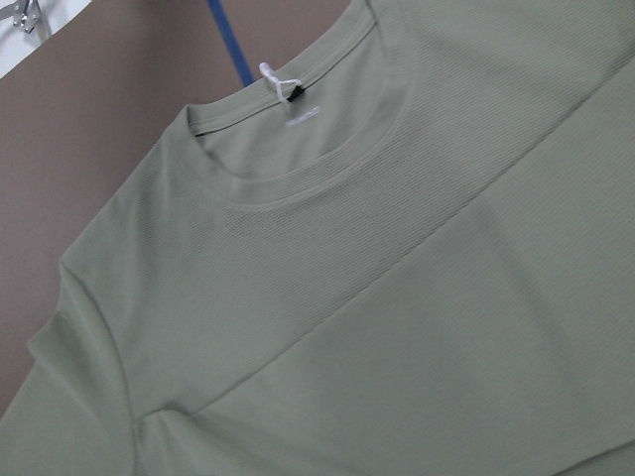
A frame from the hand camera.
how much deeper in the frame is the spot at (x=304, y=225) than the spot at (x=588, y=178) Depth-wise, the spot at (x=304, y=225) exceeds the spot at (x=588, y=178) by 60mm.
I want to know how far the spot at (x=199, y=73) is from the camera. The distance from the camera to the spot at (x=199, y=73) is 375mm.
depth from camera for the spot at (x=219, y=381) Seen from the camera, the spot at (x=219, y=381) lies at a depth of 341mm.
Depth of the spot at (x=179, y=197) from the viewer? Looking through the camera, the spot at (x=179, y=197) is about 369mm away.
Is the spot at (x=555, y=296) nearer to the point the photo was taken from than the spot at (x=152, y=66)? Yes.
